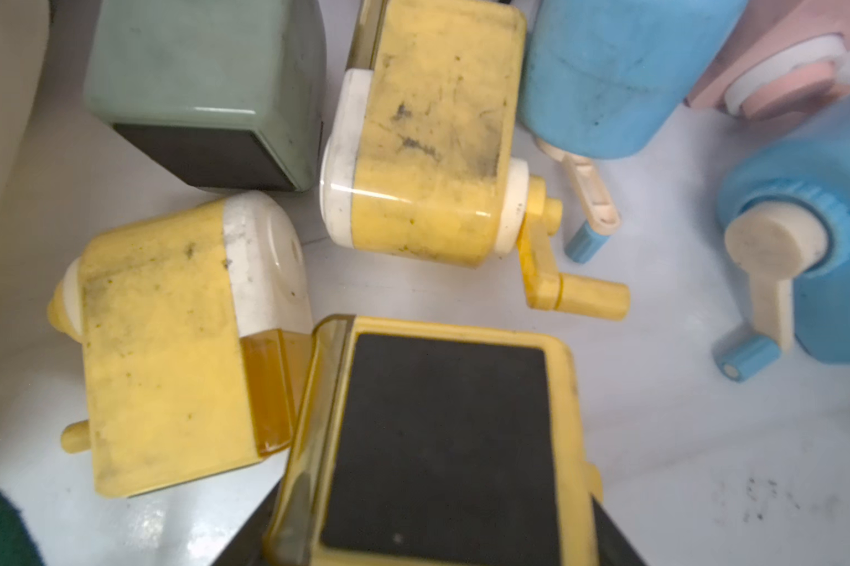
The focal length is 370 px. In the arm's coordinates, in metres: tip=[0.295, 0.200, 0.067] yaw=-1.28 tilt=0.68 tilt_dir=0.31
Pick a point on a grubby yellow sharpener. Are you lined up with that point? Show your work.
Grubby yellow sharpener: at (429, 192)
Spot straight below the gripper: (417, 499)
Offset right in the picture ≈ 0.003 m
Offset up in the picture ≈ 0.081 m
Picture right, in the arm's axes = (cos(yaw), sin(yaw)) = (cos(-1.28), sin(-1.28)) = (0.287, -0.958)
Picture up, in the arm's axes = (-sin(yaw), cos(yaw)) = (0.958, 0.287)
Move = offset right * picture right + offset up * picture up = 0.003 * (0.287, -0.958) + 0.081 * (0.958, 0.287) = (0.078, 0.020) m
Target = tip + move = (0.295, 0.200) + (0.078, 0.020) = (0.373, 0.220) m
Distance to move = sqrt(0.078^2 + 0.020^2) = 0.081 m
Lined up (within 0.02 m)? 0.081 >= 0.02, so no
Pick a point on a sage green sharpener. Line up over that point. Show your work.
Sage green sharpener: at (207, 63)
Spot straight below the gripper: (417, 499)
Offset right in the picture ≈ -0.060 m
Offset up in the picture ≈ 0.110 m
Picture right, in the arm's axes = (cos(yaw), sin(yaw)) = (cos(-1.28), sin(-1.28)) = (0.287, -0.958)
Picture up, in the arm's axes = (-sin(yaw), cos(yaw)) = (0.958, 0.287)
Move = offset right * picture right + offset up * picture up = -0.060 * (0.287, -0.958) + 0.110 * (0.958, 0.287) = (0.088, 0.089) m
Target = tip + move = (0.295, 0.200) + (0.088, 0.089) = (0.383, 0.289) m
Distance to move = sqrt(0.088^2 + 0.089^2) = 0.125 m
Lined up to begin with (within 0.02 m)? 0.125 >= 0.02, so no
